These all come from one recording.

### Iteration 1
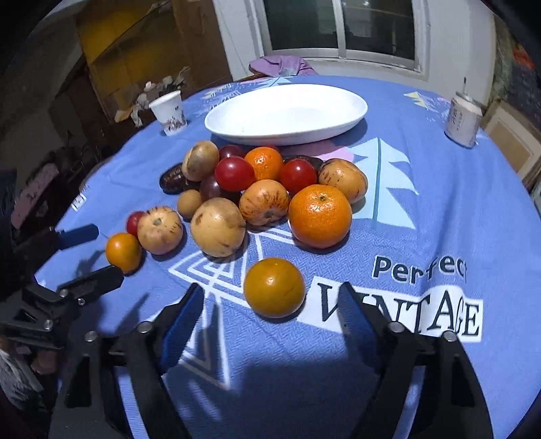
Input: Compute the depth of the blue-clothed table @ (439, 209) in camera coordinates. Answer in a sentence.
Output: The blue-clothed table @ (439, 209) lies at roughly 15.8 cm from the camera.

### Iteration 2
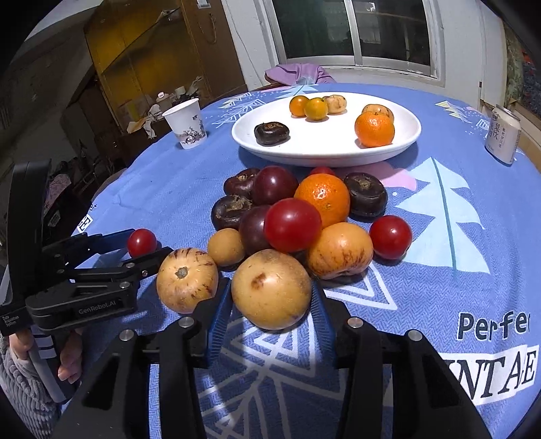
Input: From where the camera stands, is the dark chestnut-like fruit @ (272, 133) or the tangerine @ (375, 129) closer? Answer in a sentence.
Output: Of the dark chestnut-like fruit @ (272, 133) and the tangerine @ (375, 129), the shallower in depth is the tangerine.
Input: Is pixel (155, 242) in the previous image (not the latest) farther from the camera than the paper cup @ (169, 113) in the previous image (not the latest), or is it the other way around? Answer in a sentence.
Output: Between pixel (155, 242) in the previous image (not the latest) and the paper cup @ (169, 113) in the previous image (not the latest), the greater distance from the camera belongs to the paper cup @ (169, 113) in the previous image (not the latest).
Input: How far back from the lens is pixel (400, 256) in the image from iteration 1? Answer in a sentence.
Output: The camera sees pixel (400, 256) in the image from iteration 1 at a depth of 13.8 cm.
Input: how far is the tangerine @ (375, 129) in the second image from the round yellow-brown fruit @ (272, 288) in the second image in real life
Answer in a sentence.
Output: Measured point to point, the round yellow-brown fruit @ (272, 288) in the second image and the tangerine @ (375, 129) in the second image are 19.3 cm apart.
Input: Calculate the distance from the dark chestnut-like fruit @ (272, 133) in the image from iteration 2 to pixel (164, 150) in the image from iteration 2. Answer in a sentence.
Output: The actual distance between the dark chestnut-like fruit @ (272, 133) in the image from iteration 2 and pixel (164, 150) in the image from iteration 2 is close to 26.3 cm.
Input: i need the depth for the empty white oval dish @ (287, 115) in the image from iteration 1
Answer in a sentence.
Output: The camera sees the empty white oval dish @ (287, 115) in the image from iteration 1 at a depth of 31.6 cm.
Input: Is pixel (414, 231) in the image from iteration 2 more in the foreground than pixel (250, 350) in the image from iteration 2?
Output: No
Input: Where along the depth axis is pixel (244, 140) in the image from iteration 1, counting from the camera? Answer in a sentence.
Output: The distance between the camera and pixel (244, 140) in the image from iteration 1 comes out to 23.1 cm.
